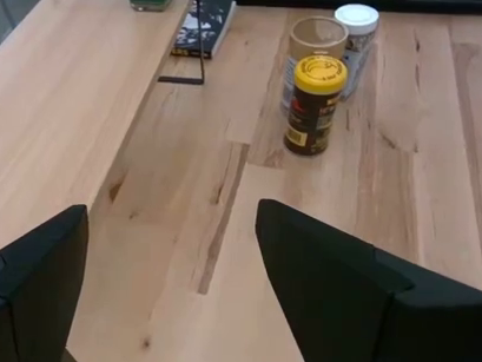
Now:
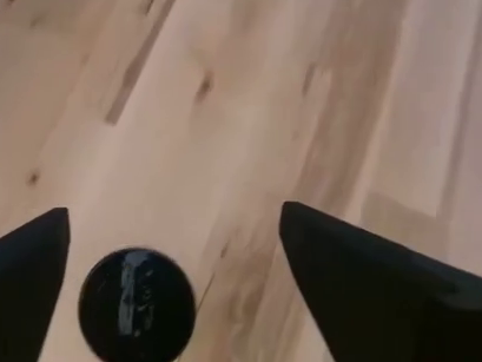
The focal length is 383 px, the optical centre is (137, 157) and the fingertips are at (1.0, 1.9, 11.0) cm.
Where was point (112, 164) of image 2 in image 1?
[209, 328]
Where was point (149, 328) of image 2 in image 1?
out of view
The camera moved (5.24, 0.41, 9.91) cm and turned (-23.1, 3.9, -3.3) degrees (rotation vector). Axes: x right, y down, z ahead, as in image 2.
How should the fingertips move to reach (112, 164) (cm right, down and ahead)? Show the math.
Same point in image 1: (209, 328)
Lens distortion: small
Without the rotation = (209, 328) rotated by (23.1, -3.9, 3.3) degrees = (172, 165)
Parallax in x = 172 − 112 = 60 px
Pixels from centre = 172 − 137 = 35 px
Depth = (focal length × move right − pixels from centre × move ahead) ÷ parallax = (383 × 5.24 − 35 × 9.91) ÷ 60 = (2006.92 − 346.85) ÷ 60 = 1660.07 ÷ 60 = 27.7 cm
Right of the camera = (x − centre x) × depth ÷ focal length = (112 − 137) × 27.7 ÷ 383 = -1.8 cm
Down from the camera = (y − centre y) × depth ÷ focal length = (164 − 157) × 27.7 ÷ 383 = 0.5 cm
From the fingertips = (right, down, depth) − fingertips = (-1.8, 0.5, 27.7) − (1.0, 1.9, 11.0) = (-2.8, -1.4, 16.7) cm
If I closed now, would that point be between the fingertips? no
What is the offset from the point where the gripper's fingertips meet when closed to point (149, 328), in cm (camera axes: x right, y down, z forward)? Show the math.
Same point in image 1: out of view, so can't triangulate
Depth by eye ≈ 13.7 cm
Right of the camera = (x − centre x) × depth ÷ focal length = (149 − 137) × 13.7 ÷ 383 = 0.4 cm
Down from the camera = (y − centre y) × depth ÷ focal length = (328 − 157) × 13.7 ÷ 383 = 6.1 cm
From the fingertips = (right, down, depth) − fingertips = (0.4, 6.1, 13.7) − (1.0, 1.9, 11.0) = (-0.6, 4.2, 2.7) cm
If I closed now, would that point be between the fingertips? no
